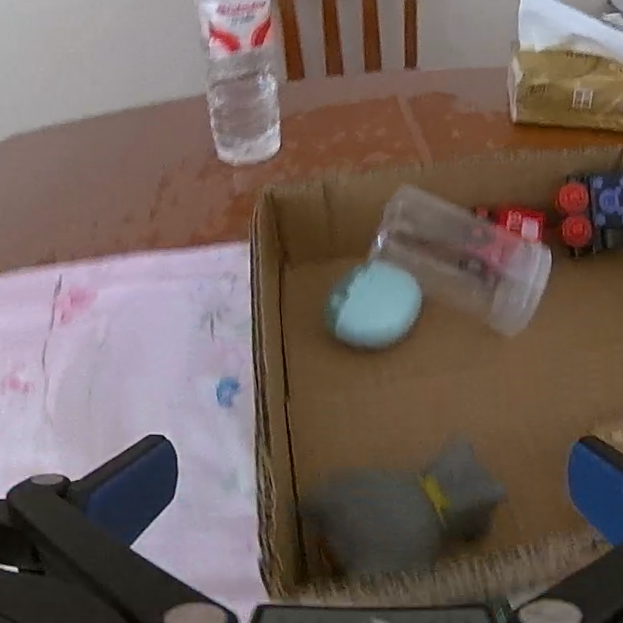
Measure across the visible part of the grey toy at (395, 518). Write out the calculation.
True size: about 7.2 cm
Edges: (319, 536), (503, 493)
Apparent size = sqrt((503 - 319)^2 + (536 - 493)^2) = 189 px
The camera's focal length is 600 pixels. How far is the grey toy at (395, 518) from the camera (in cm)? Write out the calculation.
Distance = focal length * true size / apparent size = 600 * 7.2 / 189 = 22.9 cm
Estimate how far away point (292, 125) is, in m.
0.565
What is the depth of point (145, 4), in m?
1.103
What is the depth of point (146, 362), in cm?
34.3
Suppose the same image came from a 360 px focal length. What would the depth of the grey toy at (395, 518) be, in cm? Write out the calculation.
Distance = focal length * true size / apparent size = 360 * 7.2 / 189 = 13.7 cm
